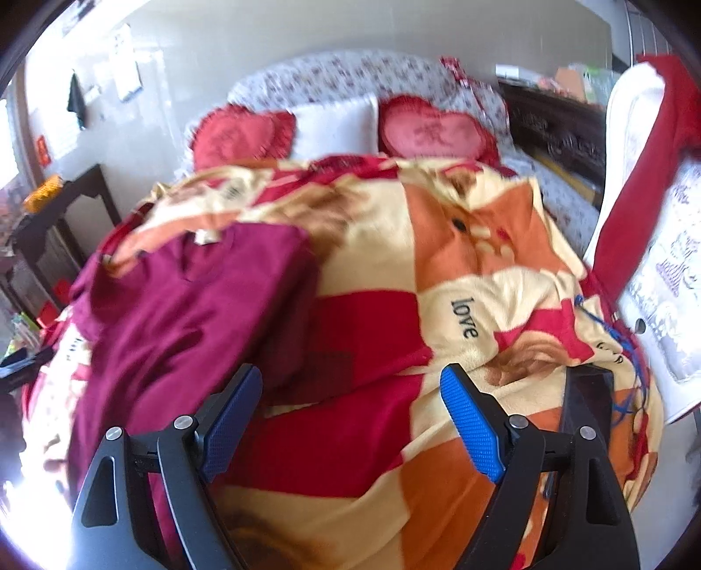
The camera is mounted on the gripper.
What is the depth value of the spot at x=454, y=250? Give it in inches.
13.4 inches
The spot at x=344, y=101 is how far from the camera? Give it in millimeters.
783 millimeters
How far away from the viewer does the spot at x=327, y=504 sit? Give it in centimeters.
16.3 centimeters
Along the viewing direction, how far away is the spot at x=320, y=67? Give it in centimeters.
72.3 centimeters
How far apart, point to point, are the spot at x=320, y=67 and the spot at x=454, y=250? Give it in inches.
35.4 inches
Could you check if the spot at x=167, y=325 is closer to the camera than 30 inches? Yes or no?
yes
